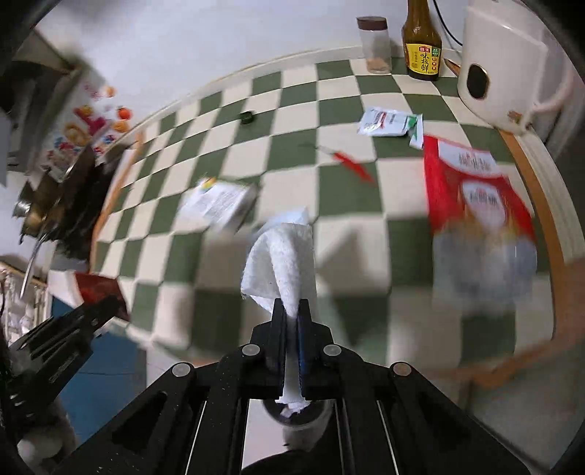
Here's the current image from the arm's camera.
Query: Give the depth of the point at column 94, row 216 relative to the camera.
(1) 91.5 centimeters
(2) 45.2 centimeters
(3) 22.3 centimeters
(4) 11.0 centimeters
Result: (2)
Query: Looking at this photo, what's the depth of the point at column 278, row 128?
(1) 35.2 centimeters
(2) 17.5 centimeters
(3) 70.9 centimeters
Result: (1)
Query: what is distance of the point at column 337, row 394 to the camera
(1) 0.7 centimeters
(2) 6.1 centimeters
(3) 2.9 centimeters
(4) 1.4 centimeters
Result: (2)
Query: From the camera's viewpoint, is the point at column 320, row 304 closer in than the point at column 190, row 238?
(1) No
(2) Yes
Result: (2)
Query: What is the range offset of the point at column 241, row 246 behind the point at column 203, row 388?
(1) 2.8 centimeters
(2) 23.2 centimeters
(3) 11.4 centimeters
(4) 5.6 centimeters
Result: (2)
Query: What's the straight distance from the point at column 94, row 216 over to the point at column 241, row 246?
(1) 84.9 centimeters
(2) 50.3 centimeters
Result: (2)
